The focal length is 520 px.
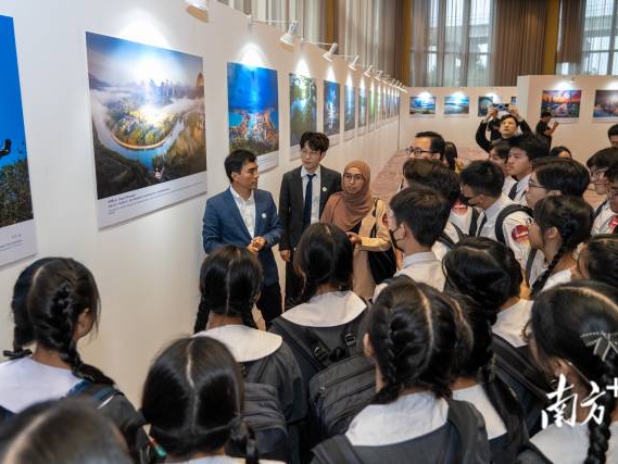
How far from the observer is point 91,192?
2.91 metres

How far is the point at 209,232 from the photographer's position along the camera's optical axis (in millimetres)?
4061

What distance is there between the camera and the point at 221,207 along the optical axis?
405 cm

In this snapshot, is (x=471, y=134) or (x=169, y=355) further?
(x=471, y=134)

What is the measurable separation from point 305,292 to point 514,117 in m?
6.30

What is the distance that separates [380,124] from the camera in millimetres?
18164

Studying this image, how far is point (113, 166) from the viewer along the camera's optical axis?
10.1 ft

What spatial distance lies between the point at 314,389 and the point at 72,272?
37.7 inches

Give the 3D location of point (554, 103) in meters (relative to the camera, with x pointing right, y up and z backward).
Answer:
(8.99, 4.69, -19.10)

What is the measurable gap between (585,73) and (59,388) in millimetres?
28573

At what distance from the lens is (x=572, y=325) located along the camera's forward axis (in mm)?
1532

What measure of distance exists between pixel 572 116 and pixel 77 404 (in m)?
21.6

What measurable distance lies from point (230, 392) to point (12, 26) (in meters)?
1.93

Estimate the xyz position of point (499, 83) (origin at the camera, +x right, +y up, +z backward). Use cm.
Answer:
(958, 749, -2628)

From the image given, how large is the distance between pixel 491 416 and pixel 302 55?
6248 mm

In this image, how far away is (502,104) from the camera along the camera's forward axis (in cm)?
2427

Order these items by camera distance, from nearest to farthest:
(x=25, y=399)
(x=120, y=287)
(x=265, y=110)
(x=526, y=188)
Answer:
1. (x=25, y=399)
2. (x=120, y=287)
3. (x=526, y=188)
4. (x=265, y=110)

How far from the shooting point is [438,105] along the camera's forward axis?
26.3 meters

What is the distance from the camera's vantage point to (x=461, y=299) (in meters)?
1.87

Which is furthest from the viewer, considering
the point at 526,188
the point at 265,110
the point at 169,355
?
the point at 265,110

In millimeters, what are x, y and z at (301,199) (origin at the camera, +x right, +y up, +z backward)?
(-72, 310, -4969)

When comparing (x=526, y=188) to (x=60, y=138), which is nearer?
(x=60, y=138)

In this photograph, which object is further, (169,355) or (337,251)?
(337,251)
